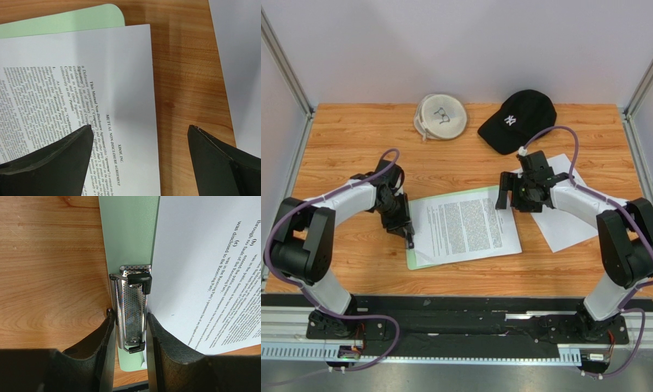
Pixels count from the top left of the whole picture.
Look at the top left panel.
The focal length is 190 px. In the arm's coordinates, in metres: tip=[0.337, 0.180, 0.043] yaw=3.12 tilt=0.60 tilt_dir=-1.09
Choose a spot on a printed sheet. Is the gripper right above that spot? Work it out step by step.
Printed sheet: pixel (63, 77)
Spot straight below the gripper: (149, 116)
Error right in the image: about -0.089 m
Error up in the image: about 0.031 m
Image right, in the arm's axes = (cos(yaw), sin(yaw)) = (cos(3.12), sin(3.12)) = (-1.000, 0.022)
Image up, in the arm's axes = (-sin(yaw), cos(yaw)) = (-0.022, -1.000)
Move = error right * image right + error up * image up = -0.089 * (-1.000, 0.022) + 0.031 * (-0.022, -1.000) = (0.088, -0.033) m
Goal = tip + move = (0.337, 0.180) + (0.088, -0.033) = (0.425, 0.147) m
Distance to move = sqrt(0.088^2 + (-0.033)^2) = 0.094 m
Lined up (within 0.02 m)? 0.094 >= 0.02, so no
